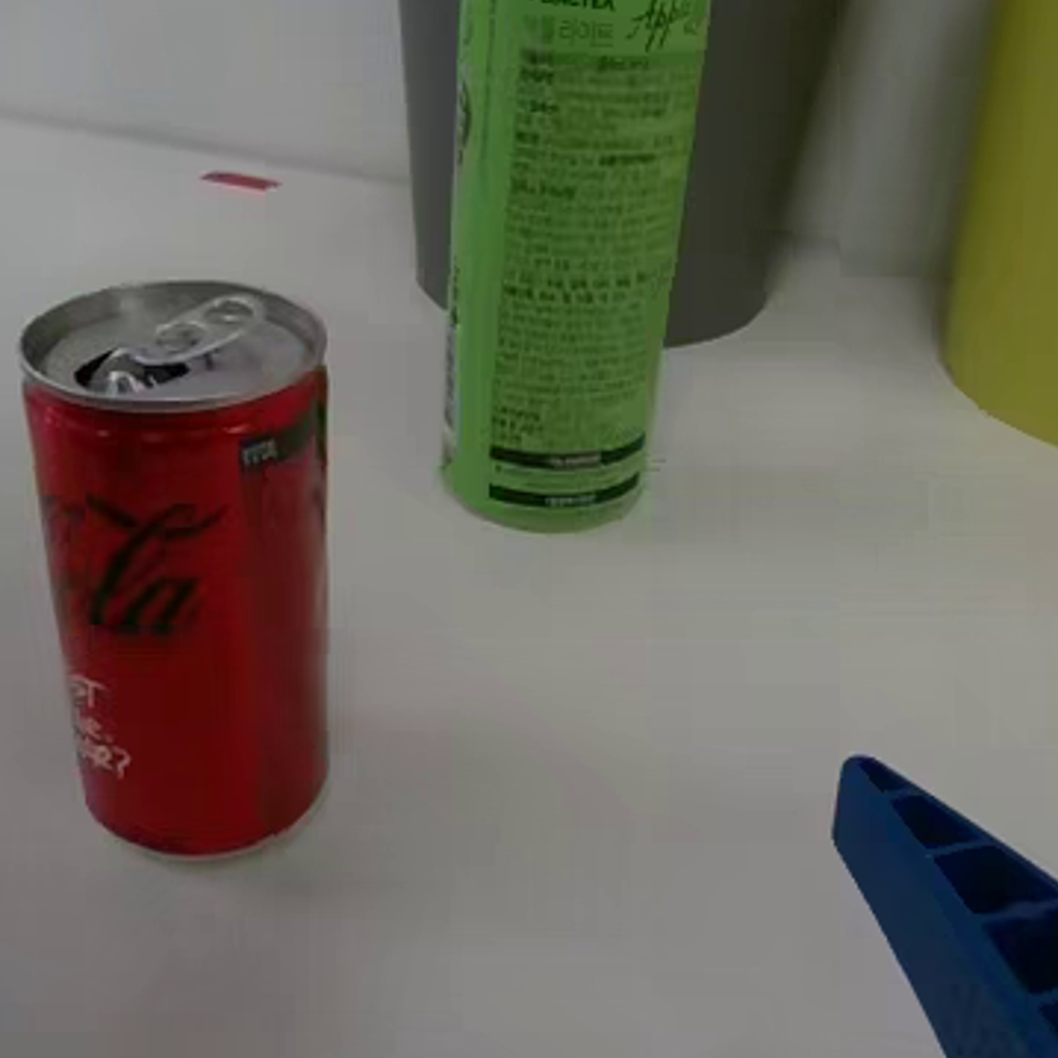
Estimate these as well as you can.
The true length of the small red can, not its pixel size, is 4 in.
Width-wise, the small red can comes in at 2 in.
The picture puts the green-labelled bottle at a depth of 11 in.
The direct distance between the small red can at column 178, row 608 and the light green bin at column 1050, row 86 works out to 13 in.
